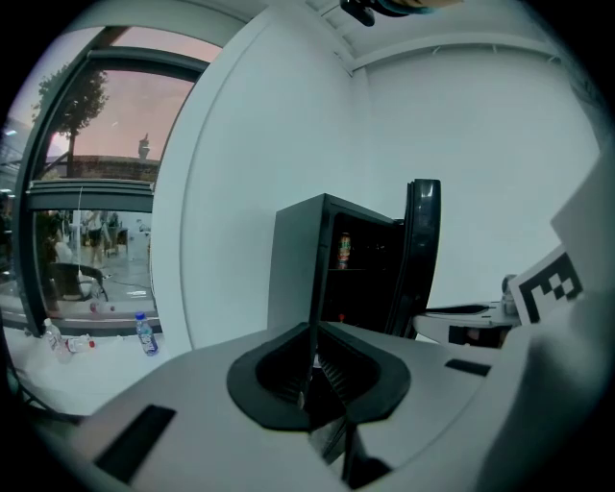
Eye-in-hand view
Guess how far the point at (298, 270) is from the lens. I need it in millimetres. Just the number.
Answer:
375
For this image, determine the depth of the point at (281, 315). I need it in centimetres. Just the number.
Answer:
46.4
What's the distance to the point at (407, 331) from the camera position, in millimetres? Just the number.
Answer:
168
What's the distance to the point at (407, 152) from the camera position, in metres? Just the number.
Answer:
0.719
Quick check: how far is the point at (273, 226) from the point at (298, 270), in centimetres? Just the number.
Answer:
30.2
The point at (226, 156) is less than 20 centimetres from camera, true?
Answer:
Nope.
